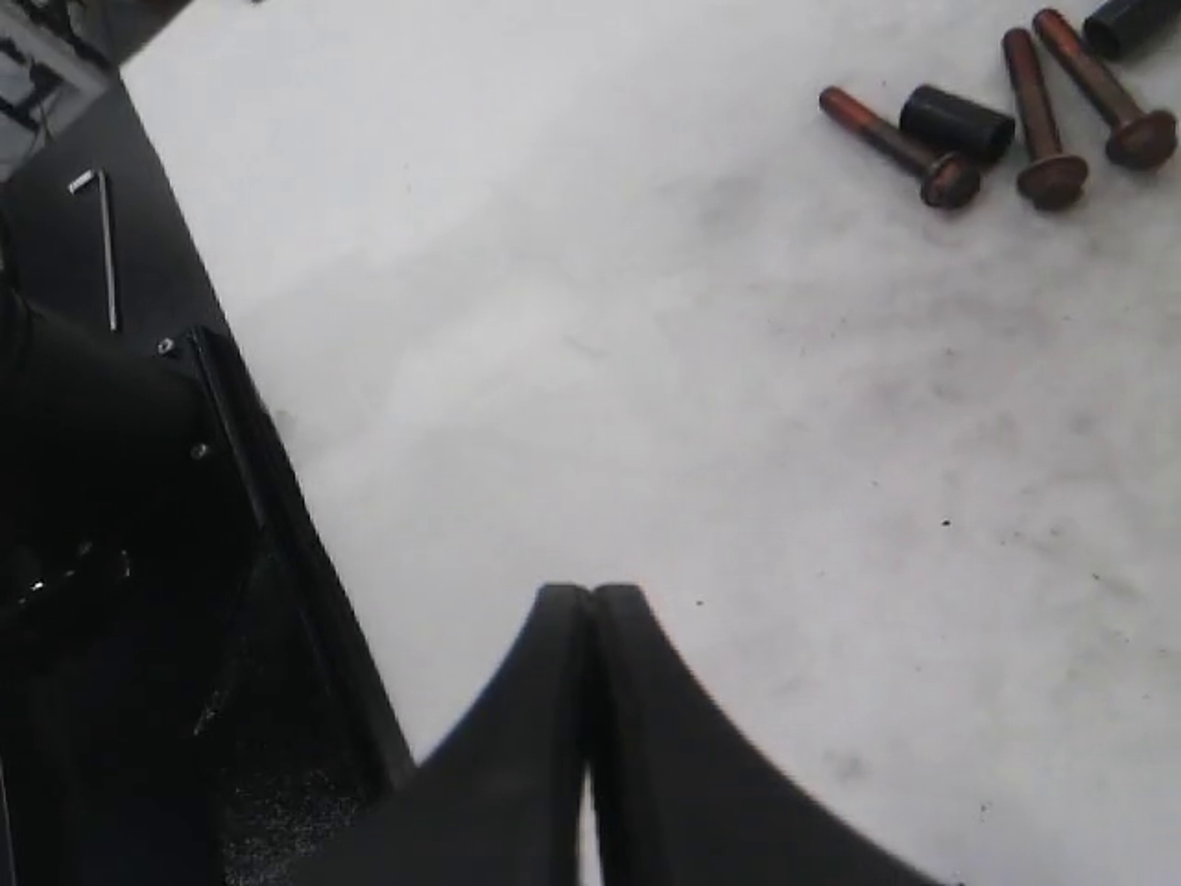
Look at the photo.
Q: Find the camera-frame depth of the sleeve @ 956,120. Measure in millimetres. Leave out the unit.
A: 304
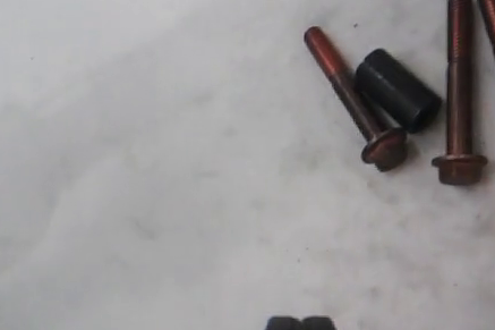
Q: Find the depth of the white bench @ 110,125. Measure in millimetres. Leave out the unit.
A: 305
